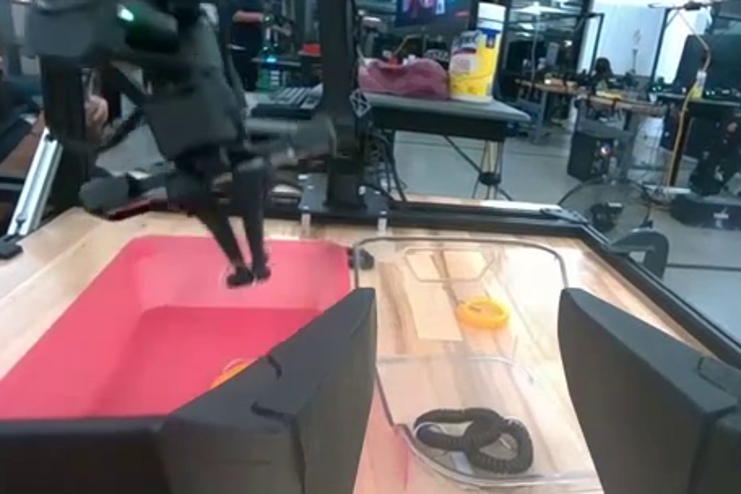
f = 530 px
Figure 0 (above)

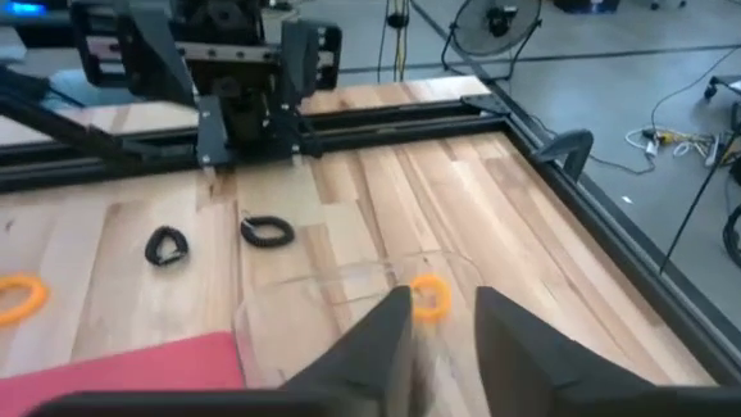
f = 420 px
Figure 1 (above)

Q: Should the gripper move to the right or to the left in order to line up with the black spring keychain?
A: Left
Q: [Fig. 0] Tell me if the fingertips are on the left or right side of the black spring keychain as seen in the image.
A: Left
